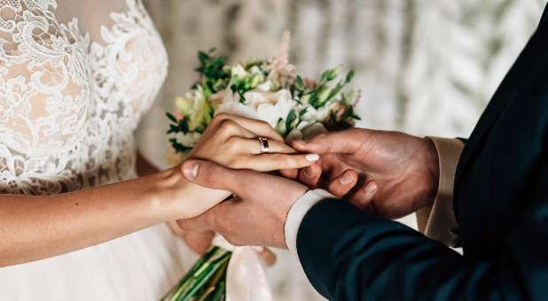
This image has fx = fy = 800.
Guess how far the shirt cuff at [443, 200] is from the lens. (in meters) Return JSON.
Answer:
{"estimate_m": 0.748}
